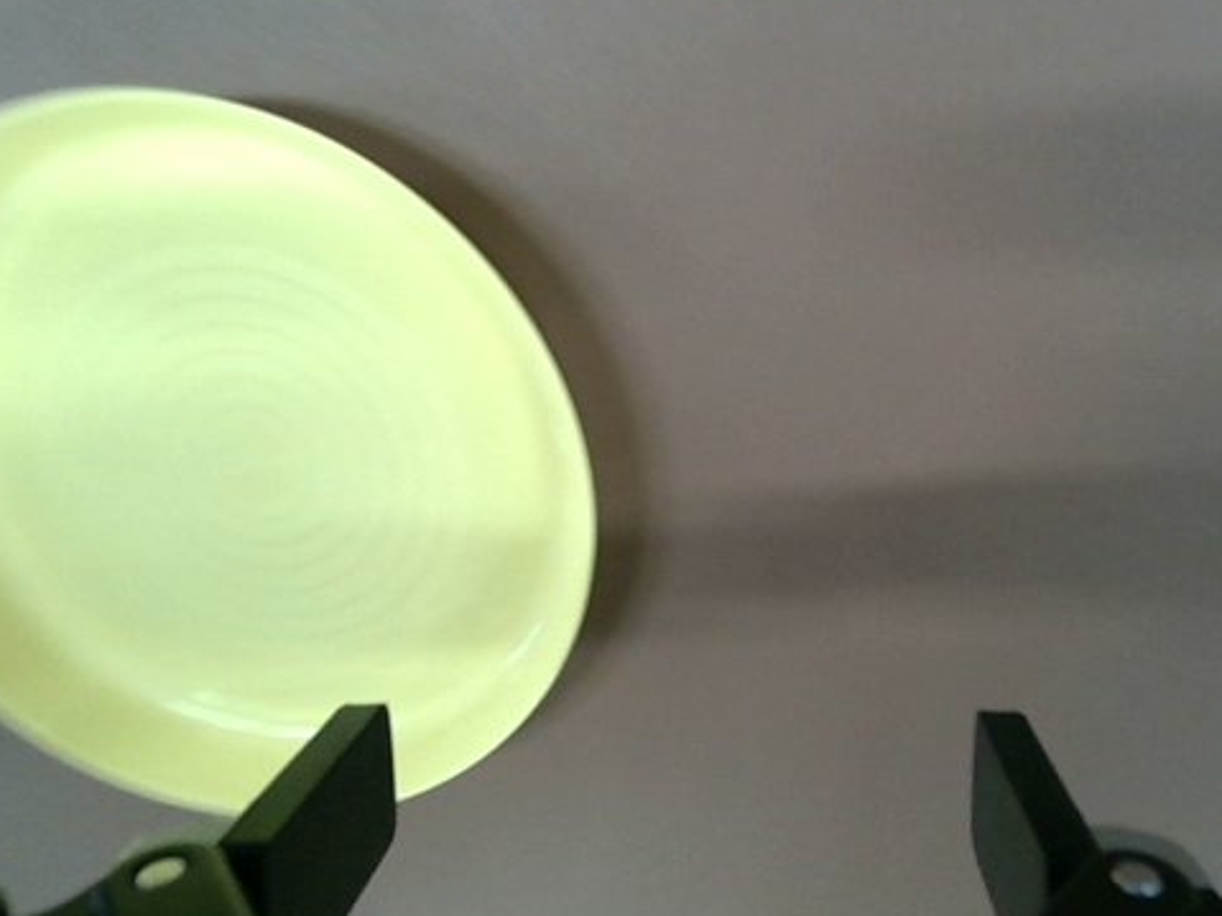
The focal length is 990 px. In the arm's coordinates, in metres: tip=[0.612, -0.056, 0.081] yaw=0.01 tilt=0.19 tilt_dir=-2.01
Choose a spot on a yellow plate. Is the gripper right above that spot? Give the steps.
Yellow plate: pixel (261, 460)
Where the gripper would land: (741, 517)
Gap right in the image ≈ -0.122 m
Gap up in the image ≈ 0.014 m
Image right, in the arm's axes = (cos(yaw), sin(yaw)) = (cos(0.01), sin(0.01)) = (1.000, 0.010)
Image up, in the arm's axes = (-sin(yaw), cos(yaw)) = (-0.010, 1.000)
Move = gap right × image right + gap up × image up = -0.122 × (1.000, 0.010) + 0.014 × (-0.010, 1.000) = (-0.122, 0.013) m
Goal = tip + move = (0.612, -0.056) + (-0.122, 0.013) = (0.490, -0.043) m
Distance to move = √((-0.122)² + 0.013²) = 0.123 m
Lined up (within 0.02 m)? 0.123 ≥ 0.02, so no
